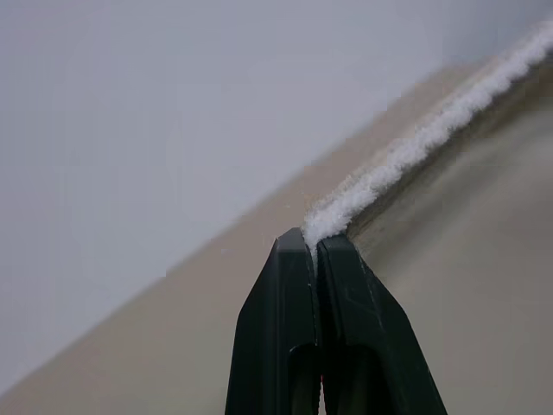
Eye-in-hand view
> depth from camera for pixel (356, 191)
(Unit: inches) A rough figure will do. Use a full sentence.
In this image, the depth of pixel (356, 191) is roughly 4 inches.
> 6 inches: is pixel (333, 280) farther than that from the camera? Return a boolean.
False
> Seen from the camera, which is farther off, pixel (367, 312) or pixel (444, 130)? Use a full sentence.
Between pixel (367, 312) and pixel (444, 130), the one lying at greater depth is pixel (444, 130).
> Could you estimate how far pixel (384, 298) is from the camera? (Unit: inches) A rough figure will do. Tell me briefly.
The camera is separated from pixel (384, 298) by 3 inches.
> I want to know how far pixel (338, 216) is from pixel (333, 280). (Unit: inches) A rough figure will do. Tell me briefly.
From pixel (338, 216) to pixel (333, 280) it is 1 inch.
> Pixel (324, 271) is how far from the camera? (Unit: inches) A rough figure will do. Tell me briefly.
Pixel (324, 271) sits 3 inches from the camera.
